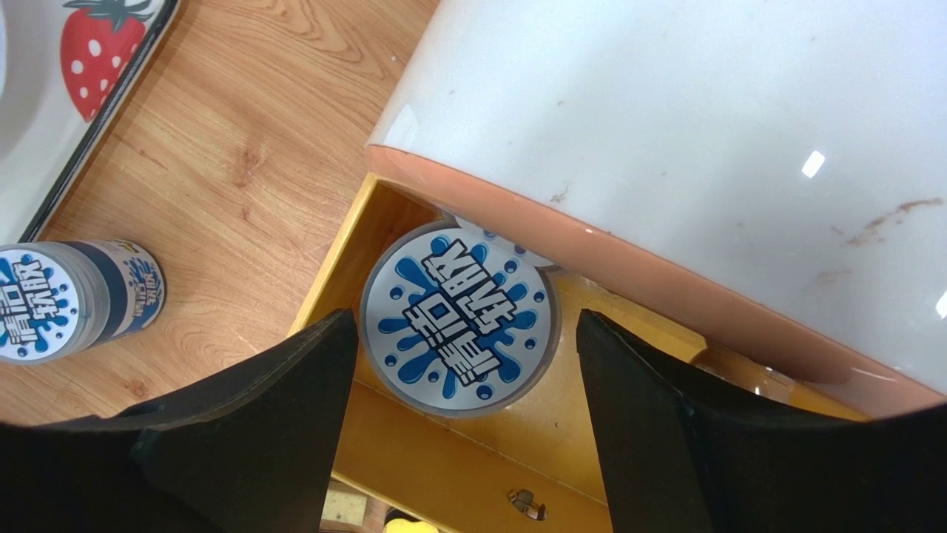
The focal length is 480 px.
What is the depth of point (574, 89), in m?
0.081
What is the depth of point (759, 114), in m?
0.071
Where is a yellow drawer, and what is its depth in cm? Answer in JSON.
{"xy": [442, 465], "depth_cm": 18.5}
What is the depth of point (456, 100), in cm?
9.5
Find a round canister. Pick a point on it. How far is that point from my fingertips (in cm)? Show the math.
Where the fingertips would meet: at (465, 320), depth ≈ 14.9 cm
Round canister: at (459, 300), depth ≈ 14.6 cm
Ahead = object depth - fingertip depth = 14.6 - 14.9 = -0.3 cm
Right of the fingertips ≈ -0.2 cm
Down from the fingertips ≈ -0.6 cm
Total distance = √(ahead² + right² + down²) = √((-0.3)² + (-0.2)² + (-0.6)²) = 0.7 cm
